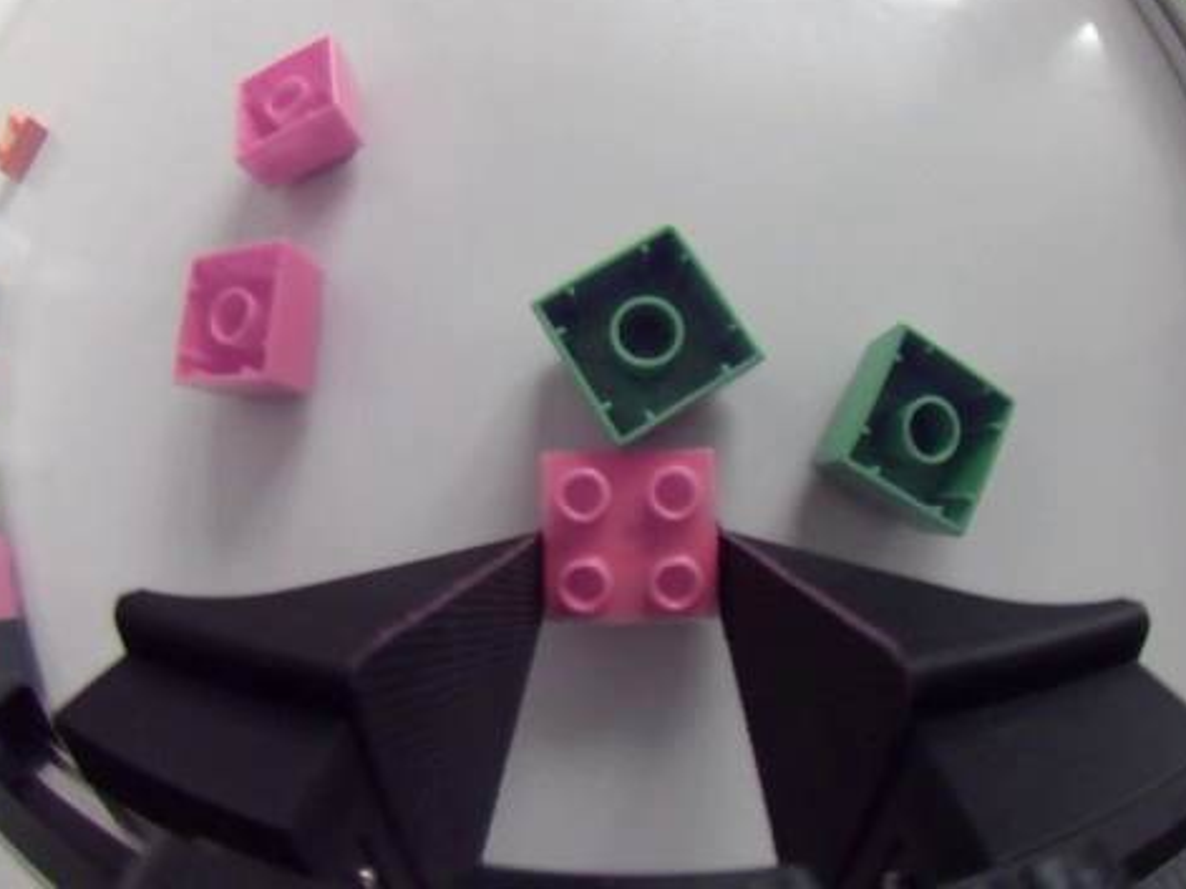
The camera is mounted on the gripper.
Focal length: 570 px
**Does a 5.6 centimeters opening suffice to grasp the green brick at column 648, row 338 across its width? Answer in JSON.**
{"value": true}

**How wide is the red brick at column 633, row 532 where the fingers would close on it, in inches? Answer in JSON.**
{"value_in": 1.2}

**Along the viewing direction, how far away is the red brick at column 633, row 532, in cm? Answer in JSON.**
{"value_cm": 9.9}

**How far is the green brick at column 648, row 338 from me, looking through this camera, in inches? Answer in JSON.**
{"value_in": 4.4}

